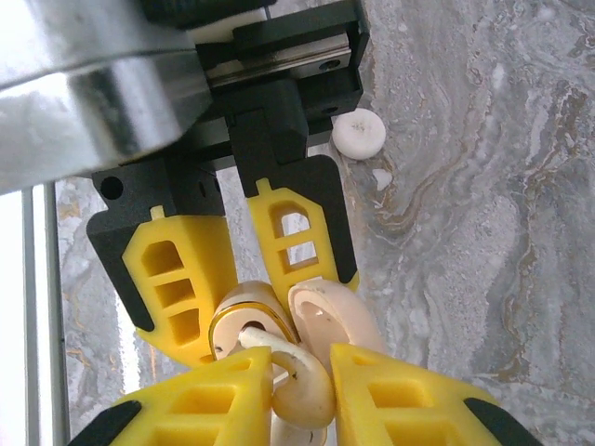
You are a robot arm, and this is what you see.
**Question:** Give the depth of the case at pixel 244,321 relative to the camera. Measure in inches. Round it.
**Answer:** Its depth is about 4 inches.

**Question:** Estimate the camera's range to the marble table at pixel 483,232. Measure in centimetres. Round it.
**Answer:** 33 centimetres from the camera.

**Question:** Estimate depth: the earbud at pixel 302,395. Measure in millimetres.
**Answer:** 85 millimetres or so.

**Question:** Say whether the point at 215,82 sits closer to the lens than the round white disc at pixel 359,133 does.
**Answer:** yes

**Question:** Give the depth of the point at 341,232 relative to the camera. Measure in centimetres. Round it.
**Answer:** Depth: 10 centimetres.

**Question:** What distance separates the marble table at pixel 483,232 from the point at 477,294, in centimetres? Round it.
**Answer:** approx 6 centimetres

